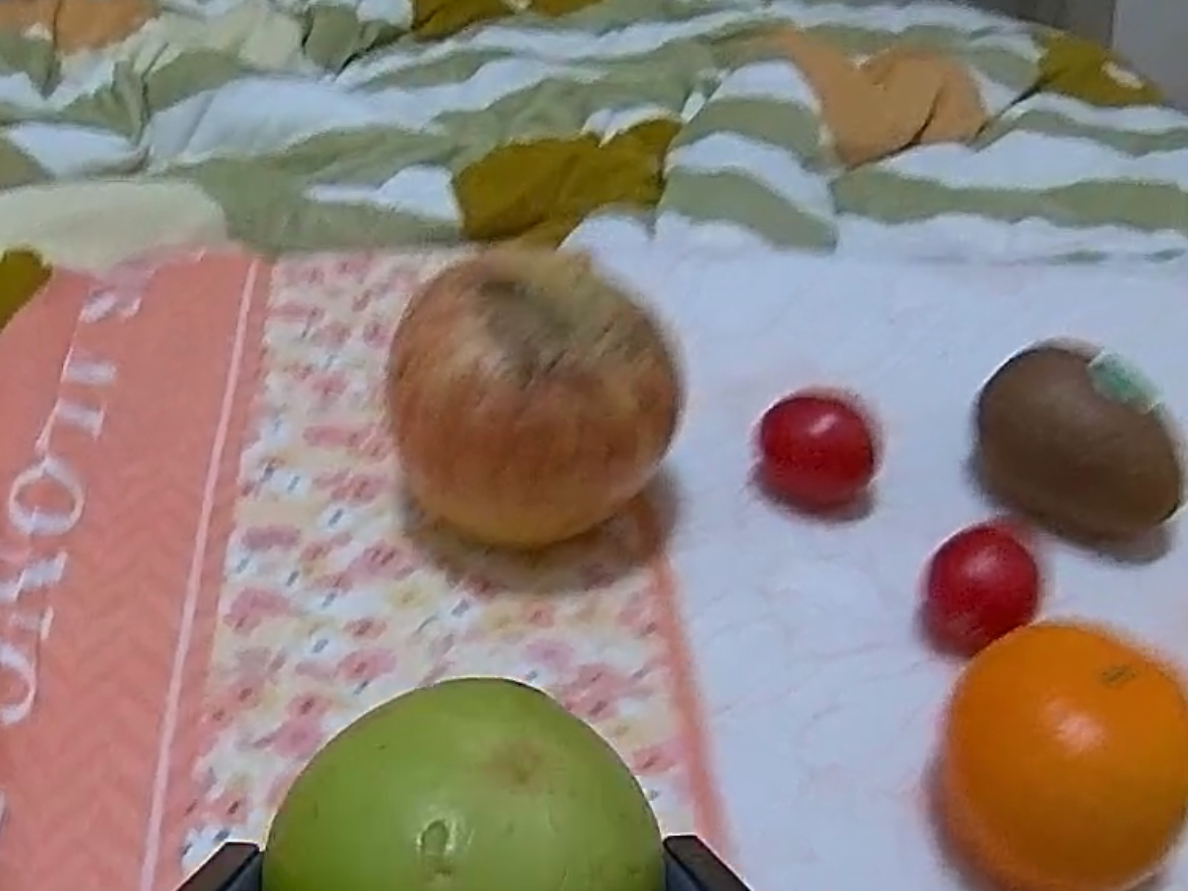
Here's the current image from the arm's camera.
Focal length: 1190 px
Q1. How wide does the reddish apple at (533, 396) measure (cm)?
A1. About 7.0 cm.

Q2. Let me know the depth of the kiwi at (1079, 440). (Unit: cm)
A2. I'd estimate 27.9 cm.

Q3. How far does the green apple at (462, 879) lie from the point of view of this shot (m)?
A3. 0.126 m from the camera.

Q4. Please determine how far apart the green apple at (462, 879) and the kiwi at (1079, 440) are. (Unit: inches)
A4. Looks like 9.2 in.

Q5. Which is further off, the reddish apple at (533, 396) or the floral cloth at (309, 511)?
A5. The floral cloth is deeper.

